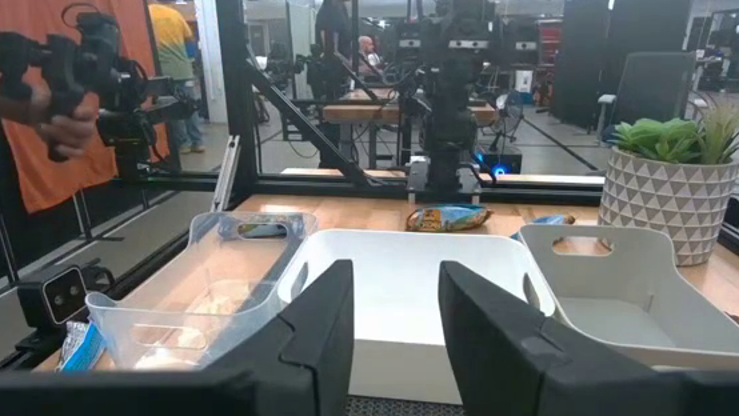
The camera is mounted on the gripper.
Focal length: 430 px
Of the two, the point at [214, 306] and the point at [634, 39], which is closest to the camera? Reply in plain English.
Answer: The point at [214, 306], it seems.
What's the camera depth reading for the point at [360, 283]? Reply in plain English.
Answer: Somewhere near 16.3 in.
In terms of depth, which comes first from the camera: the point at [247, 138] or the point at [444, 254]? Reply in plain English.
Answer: I'd say the point at [444, 254].
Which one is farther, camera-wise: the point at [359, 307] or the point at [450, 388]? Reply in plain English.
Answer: That's the point at [359, 307].
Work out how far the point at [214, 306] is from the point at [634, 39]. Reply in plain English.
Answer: They're about 185.9 in apart.
